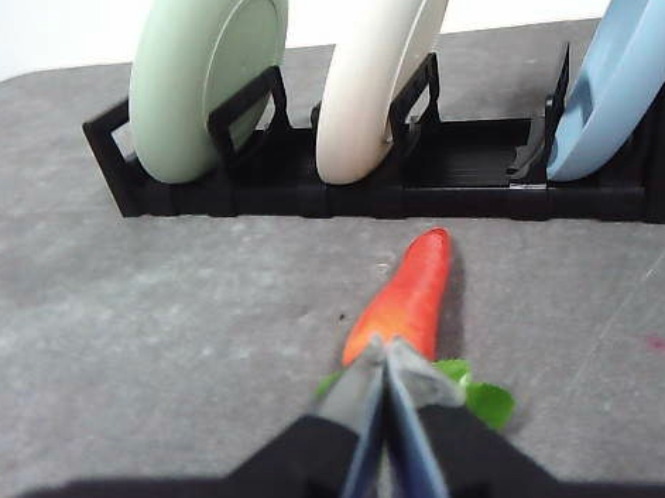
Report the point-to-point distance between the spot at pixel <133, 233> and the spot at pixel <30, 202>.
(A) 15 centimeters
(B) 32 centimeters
A
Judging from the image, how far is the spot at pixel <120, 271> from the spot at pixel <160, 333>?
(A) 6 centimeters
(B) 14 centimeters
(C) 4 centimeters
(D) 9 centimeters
D
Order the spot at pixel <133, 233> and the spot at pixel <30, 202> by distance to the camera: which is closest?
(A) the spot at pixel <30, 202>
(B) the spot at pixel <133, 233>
B
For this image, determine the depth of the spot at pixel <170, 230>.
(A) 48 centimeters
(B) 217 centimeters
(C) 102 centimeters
A
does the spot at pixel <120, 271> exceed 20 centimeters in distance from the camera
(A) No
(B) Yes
B
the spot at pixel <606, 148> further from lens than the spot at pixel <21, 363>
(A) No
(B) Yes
A
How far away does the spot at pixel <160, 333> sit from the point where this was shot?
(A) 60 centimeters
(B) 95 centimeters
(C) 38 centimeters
C
